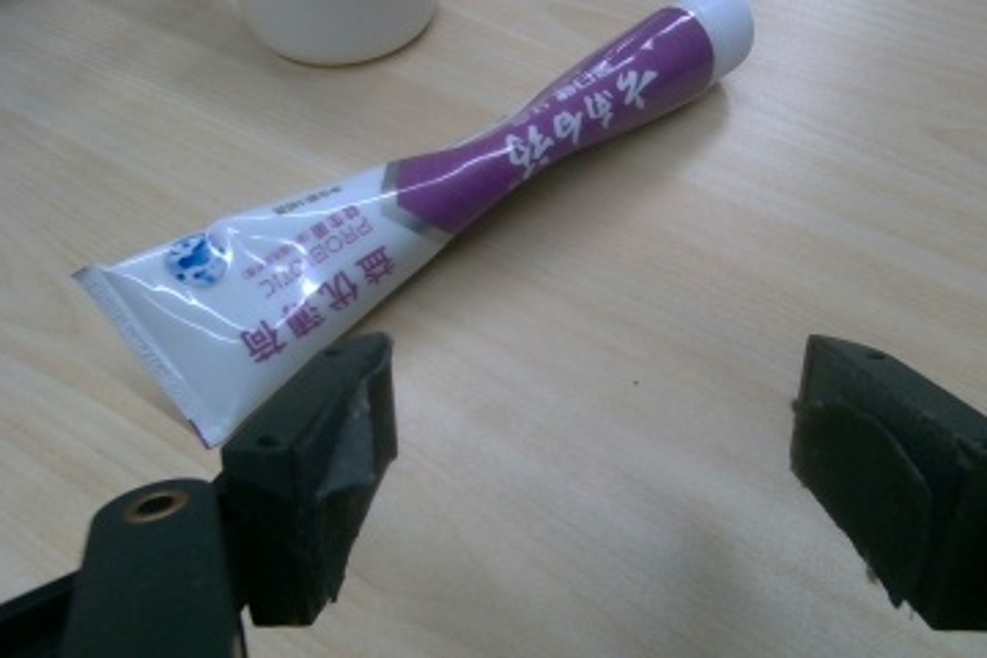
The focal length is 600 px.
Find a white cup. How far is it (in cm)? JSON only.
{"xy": [324, 34], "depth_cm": 20.2}
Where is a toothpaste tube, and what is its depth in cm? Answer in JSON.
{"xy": [226, 305], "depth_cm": 13.1}
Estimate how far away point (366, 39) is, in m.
0.21
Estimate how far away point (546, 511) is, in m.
0.13
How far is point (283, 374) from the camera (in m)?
0.14
